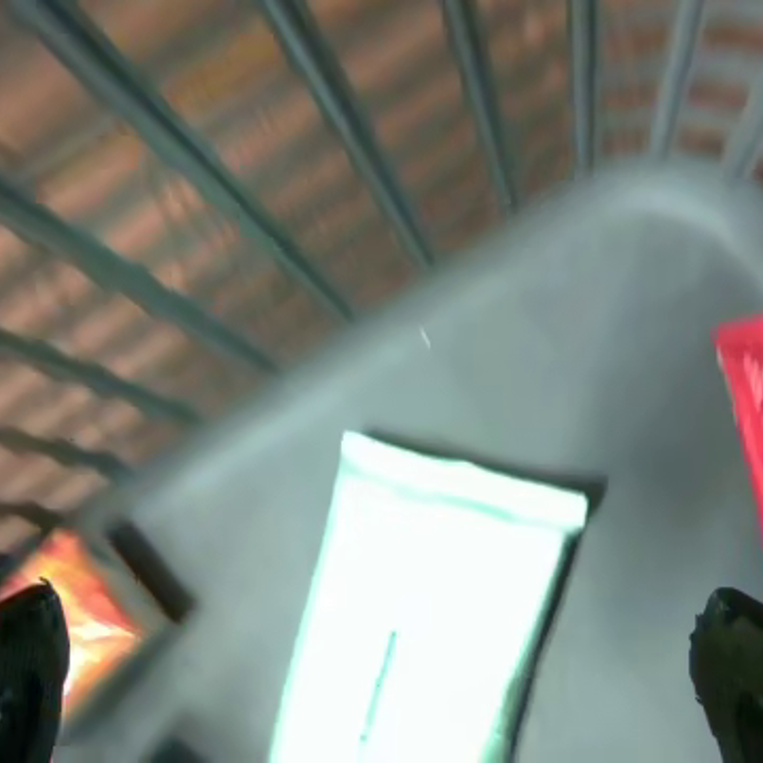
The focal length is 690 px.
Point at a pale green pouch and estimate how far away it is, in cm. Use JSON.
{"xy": [452, 533], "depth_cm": 26.3}
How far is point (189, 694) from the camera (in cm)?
27.6
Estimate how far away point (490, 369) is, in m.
0.28
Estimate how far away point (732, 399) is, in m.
0.25
